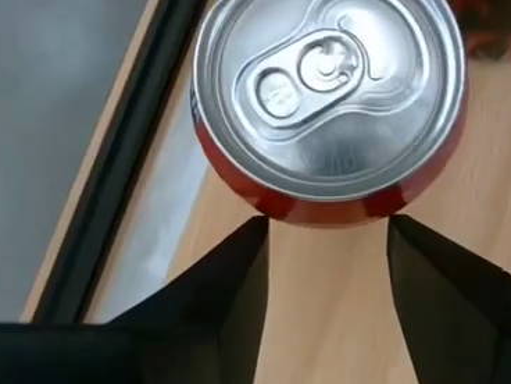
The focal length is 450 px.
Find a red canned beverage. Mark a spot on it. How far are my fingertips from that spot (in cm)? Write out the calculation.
Where the fingertips would meet: at (324, 234), depth ~ 11.0 cm
Red canned beverage: at (327, 92), depth ~ 8.2 cm
Forward = object depth - fingertip depth = 8.2 - 11.0 = -2.8 cm
Right of the fingertips ~ -0.2 cm
Down from the fingertips ~ -3.1 cm
Total distance = sqrt(forward**2 + right**2 + down**2) = sqrt((-2.8)**2 + (-0.2)**2 + (-3.1)**2) = 4.2 cm
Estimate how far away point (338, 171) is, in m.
0.081
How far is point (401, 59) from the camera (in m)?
0.082
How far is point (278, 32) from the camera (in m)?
0.085
